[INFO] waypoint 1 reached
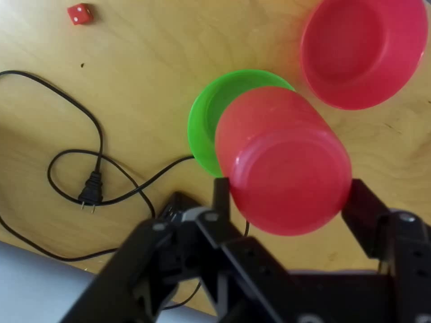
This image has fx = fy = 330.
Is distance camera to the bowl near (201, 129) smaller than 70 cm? yes
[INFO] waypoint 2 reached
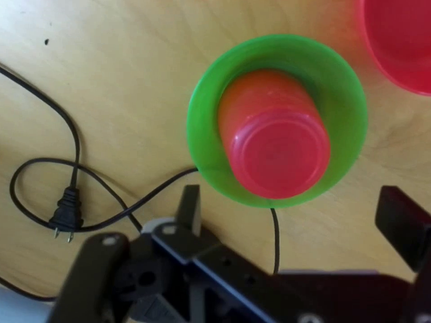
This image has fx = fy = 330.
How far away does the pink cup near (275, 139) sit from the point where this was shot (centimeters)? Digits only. 17.7
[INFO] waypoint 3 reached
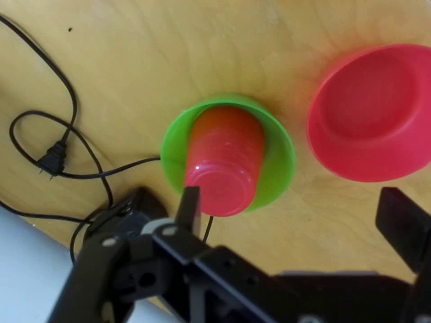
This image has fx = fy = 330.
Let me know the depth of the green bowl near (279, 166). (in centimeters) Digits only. 30.6
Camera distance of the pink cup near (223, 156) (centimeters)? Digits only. 25.0
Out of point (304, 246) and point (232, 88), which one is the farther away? point (304, 246)
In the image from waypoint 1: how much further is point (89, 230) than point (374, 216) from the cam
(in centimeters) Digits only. 28.5
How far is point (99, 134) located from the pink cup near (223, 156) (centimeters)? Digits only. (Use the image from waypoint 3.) 15.7
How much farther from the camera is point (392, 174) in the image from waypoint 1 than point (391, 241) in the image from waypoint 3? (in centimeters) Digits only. 27.1
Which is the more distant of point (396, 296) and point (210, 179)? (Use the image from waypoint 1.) point (210, 179)
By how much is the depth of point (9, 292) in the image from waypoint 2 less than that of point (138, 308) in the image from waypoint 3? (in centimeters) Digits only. 15.2
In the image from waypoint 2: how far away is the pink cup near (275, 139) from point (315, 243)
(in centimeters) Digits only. 17.0
